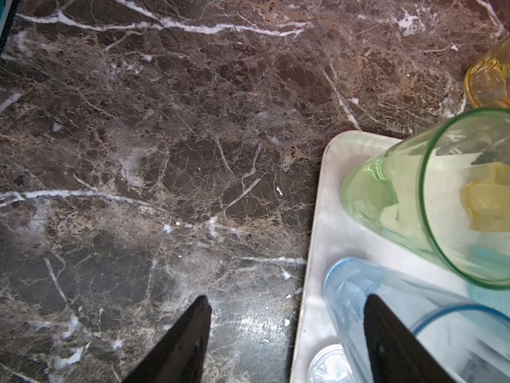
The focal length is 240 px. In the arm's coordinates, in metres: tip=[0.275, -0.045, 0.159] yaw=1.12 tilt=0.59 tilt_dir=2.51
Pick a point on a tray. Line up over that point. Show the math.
Tray: pixel (340, 238)
Going straight down, the gripper lands at: (264, 244)
Offset right in the image ≈ 0.078 m
Offset up in the image ≈ 0.004 m
Image right, in the arm's axes = (cos(yaw), sin(yaw)) = (cos(1.12), sin(1.12)) = (0.436, 0.900)
Image up, in the arm's axes = (-sin(yaw), cos(yaw)) = (-0.900, 0.436)
Move = offset right * image right + offset up * image up = 0.078 * (0.436, 0.900) + 0.004 * (-0.900, 0.436) = (0.030, 0.072) m
New position = tip + move = (0.275, -0.045) + (0.030, 0.072) = (0.305, 0.027) m
Length of the move = sqrt(0.030^2 + 0.072^2) = 0.078 m
Lined up before moving (within 0.02 m)? 0.078 >= 0.02, so no
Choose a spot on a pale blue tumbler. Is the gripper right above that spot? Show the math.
Pale blue tumbler: pixel (480, 347)
Going straight down, the gripper lands at: (264, 244)
Offset right in the image ≈ 0.120 m
Offset up in the image ≈ -0.039 m
Image right, in the arm's axes = (cos(yaw), sin(yaw)) = (cos(1.12), sin(1.12)) = (0.436, 0.900)
Image up, in the arm's axes = (-sin(yaw), cos(yaw)) = (-0.900, 0.436)
Move = offset right * image right + offset up * image up = 0.120 * (0.436, 0.900) + (-0.039) * (-0.900, 0.436) = (0.087, 0.091) m
New position = tip + move = (0.275, -0.045) + (0.087, 0.091) = (0.362, 0.046) m
Length of the move = sqrt(0.087^2 + 0.091^2) = 0.126 m
Lined up (within 0.02 m)? 0.126 >= 0.02, so no
